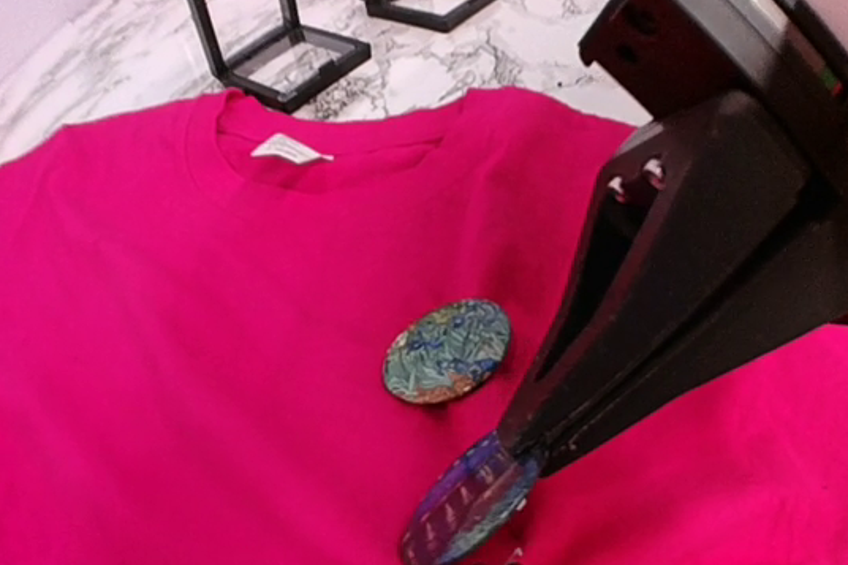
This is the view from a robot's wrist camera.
true distance the oval blue-purple brooch at column 454, row 348 to the fabric at column 211, row 475 ... 3.8 in
the oval blue-purple brooch at column 454, row 348 length ... 1.8 in
